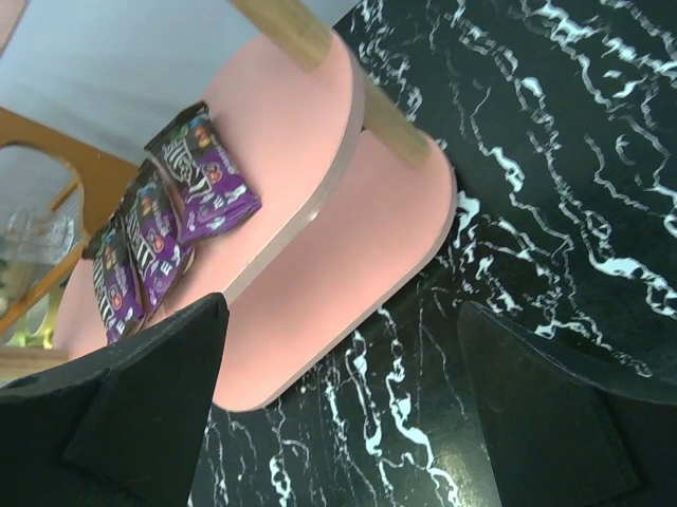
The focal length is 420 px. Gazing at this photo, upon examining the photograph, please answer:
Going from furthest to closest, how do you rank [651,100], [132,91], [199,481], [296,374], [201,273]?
[132,91] → [199,481] → [296,374] → [651,100] → [201,273]

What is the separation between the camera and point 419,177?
40.3 centimetres

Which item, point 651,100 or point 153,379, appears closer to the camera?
point 153,379

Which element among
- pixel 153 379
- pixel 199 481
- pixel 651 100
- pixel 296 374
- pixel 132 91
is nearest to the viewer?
pixel 153 379

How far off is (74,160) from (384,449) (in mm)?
496

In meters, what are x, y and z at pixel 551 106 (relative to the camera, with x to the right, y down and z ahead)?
(0.190, -0.138, 0.373)

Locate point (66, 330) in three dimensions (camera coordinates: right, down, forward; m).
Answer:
(-0.266, 0.069, 0.394)

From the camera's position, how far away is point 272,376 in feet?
1.483

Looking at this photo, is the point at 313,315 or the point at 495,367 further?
the point at 313,315

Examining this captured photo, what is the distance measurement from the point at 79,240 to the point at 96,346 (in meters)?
0.236

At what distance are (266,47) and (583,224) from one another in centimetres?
28.8

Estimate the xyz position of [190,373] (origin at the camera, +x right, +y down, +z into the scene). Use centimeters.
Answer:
(-4.3, 3.3, 11.7)

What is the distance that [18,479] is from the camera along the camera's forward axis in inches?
2.36

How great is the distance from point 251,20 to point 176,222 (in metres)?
0.149

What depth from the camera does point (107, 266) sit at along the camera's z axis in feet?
1.107

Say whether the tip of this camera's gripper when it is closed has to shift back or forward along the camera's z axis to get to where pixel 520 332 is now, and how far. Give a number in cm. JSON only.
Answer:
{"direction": "back", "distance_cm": 3.9}

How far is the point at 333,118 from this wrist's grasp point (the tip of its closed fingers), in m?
0.149

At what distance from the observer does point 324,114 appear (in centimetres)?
26.0

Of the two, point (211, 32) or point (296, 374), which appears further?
point (211, 32)

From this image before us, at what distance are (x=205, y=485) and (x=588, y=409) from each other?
54.8cm

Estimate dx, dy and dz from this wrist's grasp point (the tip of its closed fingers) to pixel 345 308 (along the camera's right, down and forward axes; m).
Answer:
(0.004, 0.032, 0.269)

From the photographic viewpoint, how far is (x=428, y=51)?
1.537ft

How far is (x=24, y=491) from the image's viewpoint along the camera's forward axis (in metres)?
0.062

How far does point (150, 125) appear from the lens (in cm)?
62.2

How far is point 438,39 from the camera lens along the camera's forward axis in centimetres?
46.6

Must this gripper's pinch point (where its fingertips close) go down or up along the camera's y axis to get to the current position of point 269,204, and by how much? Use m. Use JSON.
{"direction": "up", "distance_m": 0.054}

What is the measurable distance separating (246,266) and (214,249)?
1.45 inches
